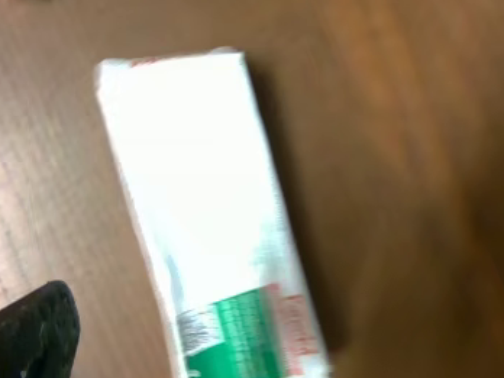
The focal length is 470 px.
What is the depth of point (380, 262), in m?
0.200
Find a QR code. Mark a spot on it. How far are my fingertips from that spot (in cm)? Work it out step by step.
Where the fingertips would meet: at (300, 315), depth ≈ 9.5 cm
QR code: at (197, 323), depth ≈ 15.8 cm
Forward = object depth - fingertip depth = 15.8 - 9.5 = 6.3 cm
Right of the fingertips ≈ -3.5 cm
Down from the fingertips ≈ 2.6 cm
Total distance = √(forward² + right² + down²) = √(6.3² + (-3.5)² + 2.6²) = 7.7 cm
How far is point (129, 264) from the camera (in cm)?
18.2
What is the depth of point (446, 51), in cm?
21.8
